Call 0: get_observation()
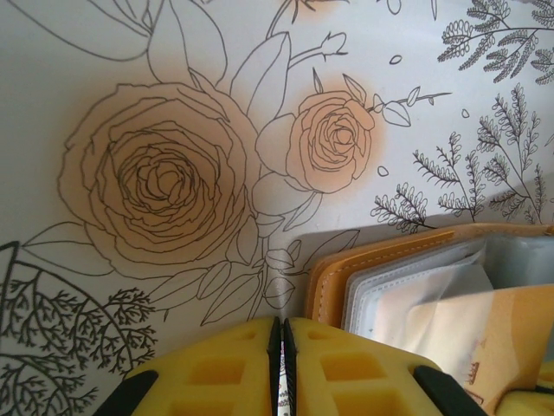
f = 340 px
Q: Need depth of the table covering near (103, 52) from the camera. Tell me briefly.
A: That's 5.8 cm.
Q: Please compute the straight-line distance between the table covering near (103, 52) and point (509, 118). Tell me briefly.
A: Approximately 13.0 cm.
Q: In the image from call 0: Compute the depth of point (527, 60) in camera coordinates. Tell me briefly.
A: Looks like 11.7 cm.
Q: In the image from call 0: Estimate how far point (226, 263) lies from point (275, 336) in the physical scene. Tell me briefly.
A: 2.1 cm
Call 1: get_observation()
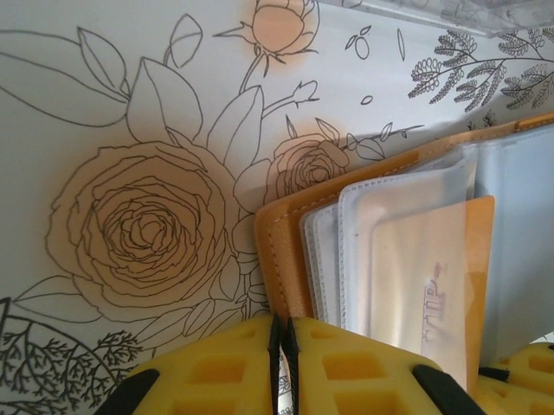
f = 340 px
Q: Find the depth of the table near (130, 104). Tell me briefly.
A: The camera is 6.6 cm from the table near (130, 104).
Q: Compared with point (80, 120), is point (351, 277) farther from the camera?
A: Yes
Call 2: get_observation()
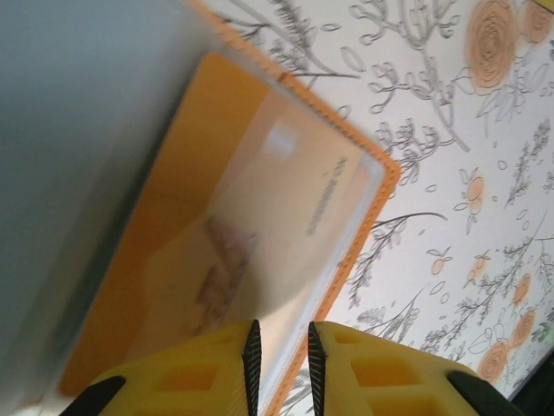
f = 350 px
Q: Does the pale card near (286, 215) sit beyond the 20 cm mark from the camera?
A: No
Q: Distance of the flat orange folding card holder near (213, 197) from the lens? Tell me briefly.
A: Approximately 8.7 cm.
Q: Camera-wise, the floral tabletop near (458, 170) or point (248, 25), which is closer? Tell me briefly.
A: Point (248, 25), it seems.
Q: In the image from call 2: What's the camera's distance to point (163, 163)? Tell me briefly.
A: It's roughly 7.9 cm from the lens.
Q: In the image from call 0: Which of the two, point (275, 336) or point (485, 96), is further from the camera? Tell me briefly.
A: Point (485, 96) is more distant.
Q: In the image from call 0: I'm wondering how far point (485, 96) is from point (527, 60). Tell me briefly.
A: Around 2.4 cm.
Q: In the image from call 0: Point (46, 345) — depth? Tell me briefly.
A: I'd estimate 6.7 cm.
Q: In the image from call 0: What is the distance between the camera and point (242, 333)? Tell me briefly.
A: Its depth is about 7.9 cm.
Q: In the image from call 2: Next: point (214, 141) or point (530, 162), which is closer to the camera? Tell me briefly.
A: Closer: point (214, 141)
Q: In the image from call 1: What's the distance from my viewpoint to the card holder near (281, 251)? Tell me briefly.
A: It's about 8.5 cm away.
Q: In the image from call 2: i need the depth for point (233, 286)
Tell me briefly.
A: The camera is 9.6 cm from point (233, 286).
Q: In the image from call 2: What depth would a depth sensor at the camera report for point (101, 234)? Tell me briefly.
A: 8.4 cm.
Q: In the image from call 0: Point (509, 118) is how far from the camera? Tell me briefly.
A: Approximately 12.1 cm.
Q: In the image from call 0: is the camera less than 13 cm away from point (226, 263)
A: Yes
